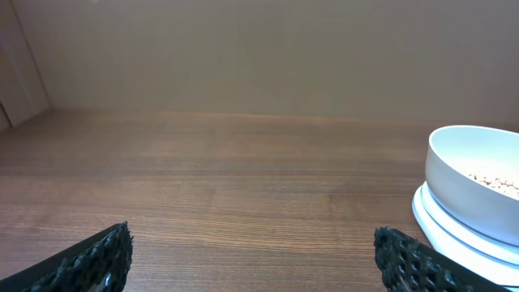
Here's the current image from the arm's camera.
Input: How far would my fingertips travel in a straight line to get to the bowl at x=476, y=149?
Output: 38.4 cm
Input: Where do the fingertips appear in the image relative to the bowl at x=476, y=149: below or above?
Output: below
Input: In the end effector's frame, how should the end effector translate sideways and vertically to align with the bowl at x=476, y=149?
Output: right: 28.8 cm and down: 8.4 cm
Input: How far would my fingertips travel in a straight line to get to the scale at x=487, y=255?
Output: 29.1 cm
